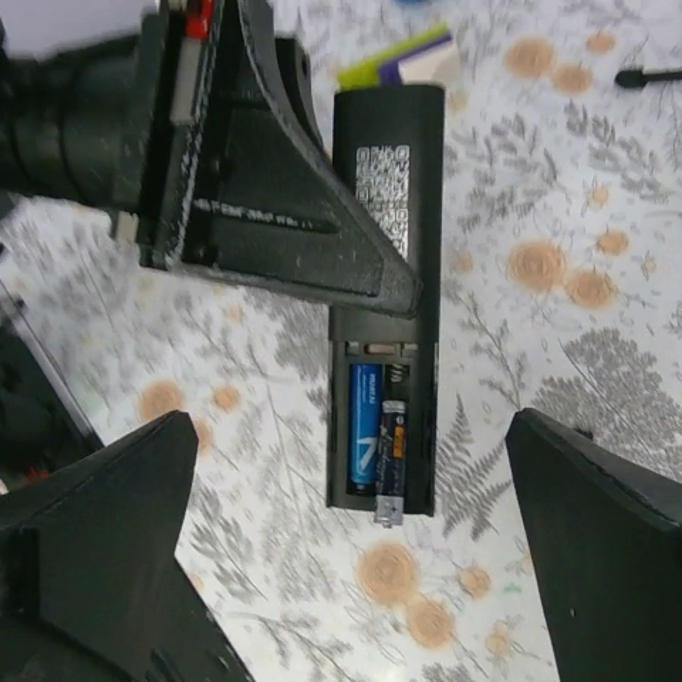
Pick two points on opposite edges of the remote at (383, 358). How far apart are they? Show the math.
True span ~ 15.1 cm
Edges: (380, 522), (389, 85)
Apparent span = sqrt((389 - 380)**2 + (522 - 85)**2) = 437 px
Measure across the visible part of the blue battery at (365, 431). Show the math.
True span ~ 4.4 cm
Edges: (365, 364), (365, 489)
Apparent span = 489 - 364 = 125 px
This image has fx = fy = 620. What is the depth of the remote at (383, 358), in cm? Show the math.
Depth = focal length * true span / apparent span = 620 * 15.1 / 437 = 21.4 cm
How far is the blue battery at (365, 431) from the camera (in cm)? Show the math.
Depth = focal length * true span / apparent span = 620 * 4.4 / 125 = 21.8 cm
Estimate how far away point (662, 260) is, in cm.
42.1
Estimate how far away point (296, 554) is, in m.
0.42
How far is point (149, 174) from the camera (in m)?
0.20
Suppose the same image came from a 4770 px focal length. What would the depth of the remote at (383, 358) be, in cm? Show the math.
Depth = focal length * true span / apparent span = 4770 * 15.1 / 437 = 164.8 cm
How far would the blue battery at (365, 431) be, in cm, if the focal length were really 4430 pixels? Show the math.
Depth = focal length * true span / apparent span = 4430 * 4.4 / 125 = 155.9 cm
